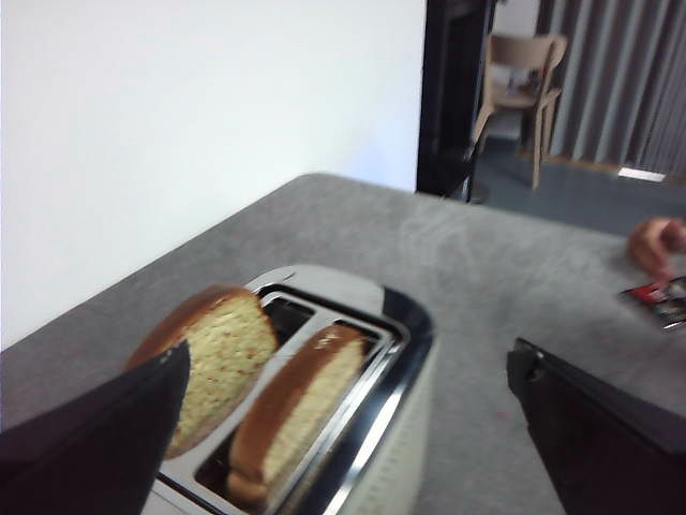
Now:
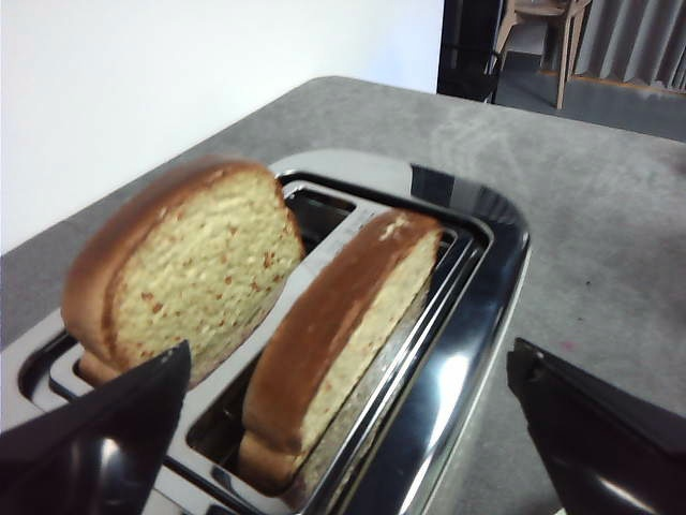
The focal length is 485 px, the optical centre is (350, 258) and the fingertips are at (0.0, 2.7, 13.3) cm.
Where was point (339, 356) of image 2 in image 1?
[286, 424]
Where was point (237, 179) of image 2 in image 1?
[231, 302]
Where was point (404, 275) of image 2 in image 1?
[333, 370]
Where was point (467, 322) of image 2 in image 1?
[382, 398]
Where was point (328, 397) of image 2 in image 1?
[281, 449]
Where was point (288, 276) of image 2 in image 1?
[265, 364]
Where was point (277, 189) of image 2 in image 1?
[258, 304]
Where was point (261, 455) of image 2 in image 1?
[239, 485]
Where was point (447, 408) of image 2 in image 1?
[364, 454]
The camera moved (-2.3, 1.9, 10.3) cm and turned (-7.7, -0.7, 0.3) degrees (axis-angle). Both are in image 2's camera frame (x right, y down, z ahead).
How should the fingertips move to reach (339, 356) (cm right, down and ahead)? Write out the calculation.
Match in image 1: (286, 424)
Lens distortion: small
With the camera's turn undone = (286, 424) rotated by (7.7, 0.7, -0.3) degrees = (295, 354)
Parallax in x = 295 - 339 = -44 px
Pixels from centre = 295 - 350 = -55 px
Depth = (focal length · move right - pixels from centre · move ahead) / parallax = (485 · (-2.3) - (-55) · 10.3) / (-44) = (-1115.5 - (-566.5)) / (-44) = -549 / (-44) = 12.5 cm
Right of the camera = (x - centre x) · depth / focal length = (339 - 350) · 12.5 / 485 = -0.3 cm
Down from the camera = (y - centre y) · depth / focal length = (356 - 258) · 12.5 / 485 = 2.5 cm
From the fingertips = (right, down, depth) - fingertips = (-0.3, 2.5, 12.5) - (0.0, 2.7, 13.3) = (-0.3, -0.2, -0.8) cm
Would closing now pinch that exact spot? yes
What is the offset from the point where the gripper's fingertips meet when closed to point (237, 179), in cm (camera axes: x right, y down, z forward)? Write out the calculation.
Match in image 1: (231, 302)
Lens distortion: small
With the camera's turn undone = (231, 302) rotated by (7.7, 0.7, -0.3) degrees = (238, 237)
Parallax in y = 237 - 179 = 58 px
Pixels from centre = 237 - 258 = -21 px
Depth = (focal length · move down - pixels from centre · move ahead) / parallax = (485 · 1.9 - (-21) · 10.3) / 58 = (921.5 - (-216.3)) / 58 = 1137.8 / 58 = 19.6 cm
Right of the camera = (x - centre x) · depth / focal length = (237 - 350) · 19.6 / 485 = -4.6 cm
Down from the camera = (y - centre y) · depth / focal length = (179 - 258) · 19.6 / 485 = -3.2 cm
From the fingertips = (right, down, depth) - fingertips = (-4.6, -3.2, 19.6) - (0.0, 2.7, 13.3) = (-4.6, -5.9, 6.3) cm
Would closing now pinch that exact spot? no
